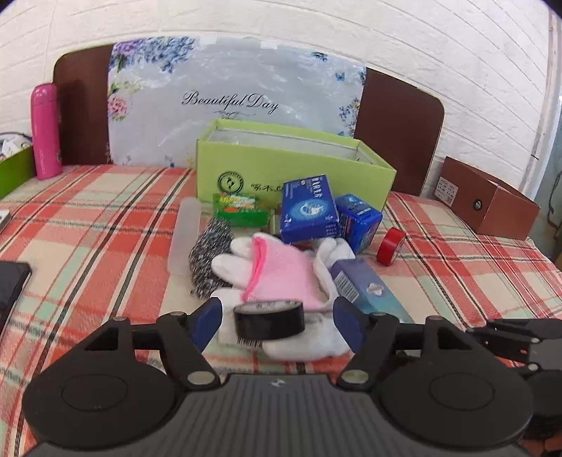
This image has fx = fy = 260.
The distance from the camera to the black tape roll near [269, 320] is 13.5cm.
Looking at the steel scrubber near [211, 257] and the plaid cloth near [105, 218], the camera sits closer to the steel scrubber.
The open light-green box near [292, 169] sits 32.7cm from the camera.
In terms of distance to the camera, between pixel [324, 273] and the brown box near [488, 200] the larger belongs to the brown box near [488, 200].
In the real scene, the translucent tube near [184, 236] and the green packet near [241, 211] are separated by 6.9cm, point to point.
Relative to the camera, pixel [467, 140] sits at a depth of 50.0cm.
The camera is separated from the translucent tube near [184, 236] by 27.9cm.
